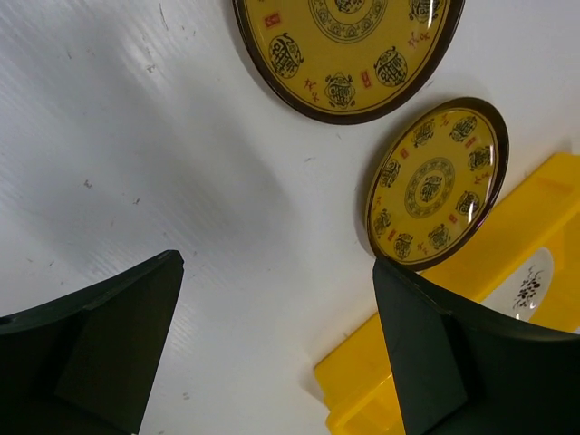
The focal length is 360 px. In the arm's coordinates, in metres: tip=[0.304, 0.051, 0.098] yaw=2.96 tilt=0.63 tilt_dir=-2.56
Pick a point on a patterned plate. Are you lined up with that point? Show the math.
Patterned plate: pixel (345, 61)
Going straight down, the gripper lands at: (215, 191)
Error right in the image ≈ 0.086 m
Error up in the image ≈ 0.072 m
Image right, in the arm's axes = (cos(yaw), sin(yaw)) = (cos(2.96), sin(2.96)) = (-0.984, 0.181)
Image up, in the arm's axes = (-sin(yaw), cos(yaw)) = (-0.181, -0.984)
Move = error right · image right + error up · image up = 0.086 · (-0.984, 0.181) + 0.072 · (-0.181, -0.984) = (-0.098, -0.055) m
New position = tip + move = (0.304, 0.051) + (-0.098, -0.055) = (0.206, -0.004) m
Length of the move = √((-0.098)² + (-0.055)²) = 0.112 m
Lined up (within 0.02 m)? 0.112 ≥ 0.02, so no
